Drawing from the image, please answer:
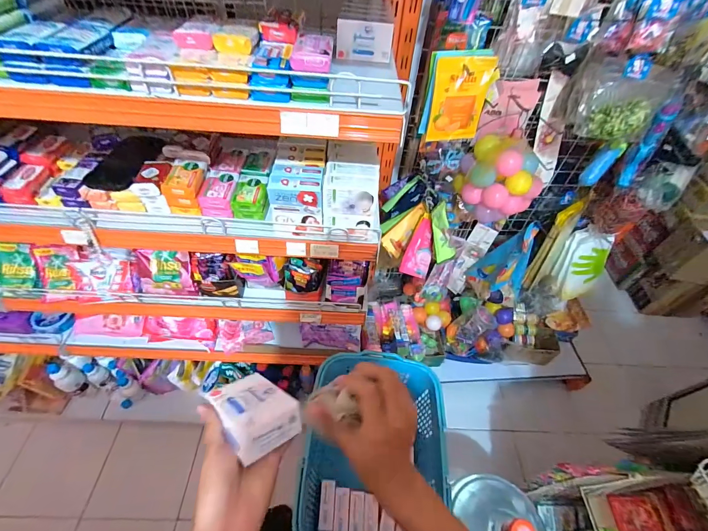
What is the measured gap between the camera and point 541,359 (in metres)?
1.303

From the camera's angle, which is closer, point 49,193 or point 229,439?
point 229,439

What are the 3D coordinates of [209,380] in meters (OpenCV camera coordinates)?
(-0.499, 0.396, 1.146)

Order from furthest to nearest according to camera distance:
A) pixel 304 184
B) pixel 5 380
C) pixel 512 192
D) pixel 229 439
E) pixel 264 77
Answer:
pixel 5 380, pixel 512 192, pixel 304 184, pixel 264 77, pixel 229 439

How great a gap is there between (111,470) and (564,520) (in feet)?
4.880

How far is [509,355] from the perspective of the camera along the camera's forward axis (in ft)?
3.977

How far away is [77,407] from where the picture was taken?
1.208 m

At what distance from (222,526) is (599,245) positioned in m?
1.307

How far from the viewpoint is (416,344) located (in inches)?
48.71

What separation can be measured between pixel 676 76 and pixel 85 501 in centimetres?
201.3

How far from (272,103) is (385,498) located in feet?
1.551

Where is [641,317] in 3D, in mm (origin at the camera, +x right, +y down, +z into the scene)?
(1495, 273, 1723)

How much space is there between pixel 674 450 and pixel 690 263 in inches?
45.59

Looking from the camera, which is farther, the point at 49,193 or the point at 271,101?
the point at 49,193

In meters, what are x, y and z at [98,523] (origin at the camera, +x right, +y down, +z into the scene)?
(-0.851, 0.858, 1.104)

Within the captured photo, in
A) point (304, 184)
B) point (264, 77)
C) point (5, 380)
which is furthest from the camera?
point (5, 380)

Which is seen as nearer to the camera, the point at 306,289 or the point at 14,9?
the point at 14,9

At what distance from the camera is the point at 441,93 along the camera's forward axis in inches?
22.03

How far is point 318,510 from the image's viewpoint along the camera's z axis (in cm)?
71.7

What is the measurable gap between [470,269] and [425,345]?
0.340 metres

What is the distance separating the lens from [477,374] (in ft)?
4.470

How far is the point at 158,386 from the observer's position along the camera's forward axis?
1149mm

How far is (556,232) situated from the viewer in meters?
0.982
